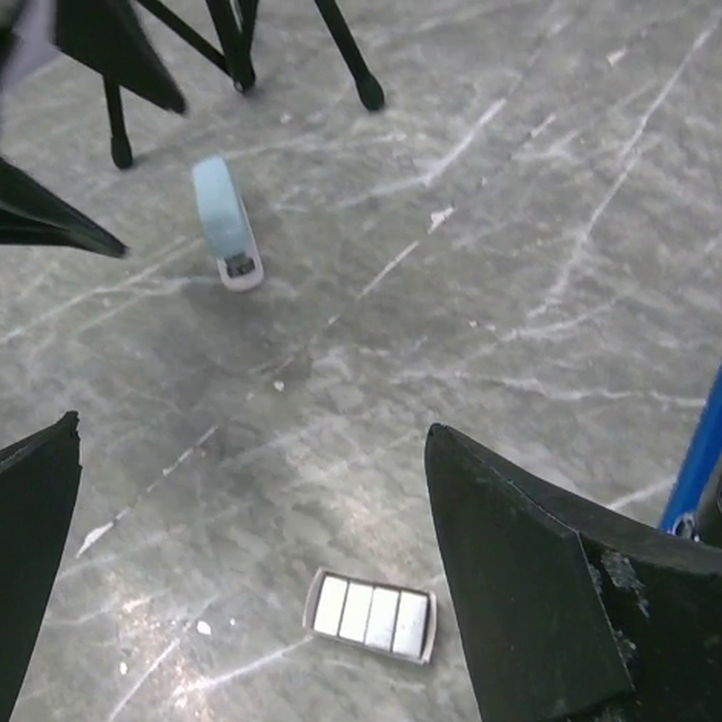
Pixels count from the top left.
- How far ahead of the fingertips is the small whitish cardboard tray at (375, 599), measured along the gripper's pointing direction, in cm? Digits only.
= 1.6
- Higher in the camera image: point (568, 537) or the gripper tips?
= the gripper tips
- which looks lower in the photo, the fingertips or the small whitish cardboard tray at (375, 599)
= the small whitish cardboard tray at (375, 599)
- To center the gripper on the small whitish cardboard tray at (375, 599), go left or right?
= right
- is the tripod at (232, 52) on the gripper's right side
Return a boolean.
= false
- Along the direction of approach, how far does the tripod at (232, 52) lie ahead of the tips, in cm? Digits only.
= 43.9
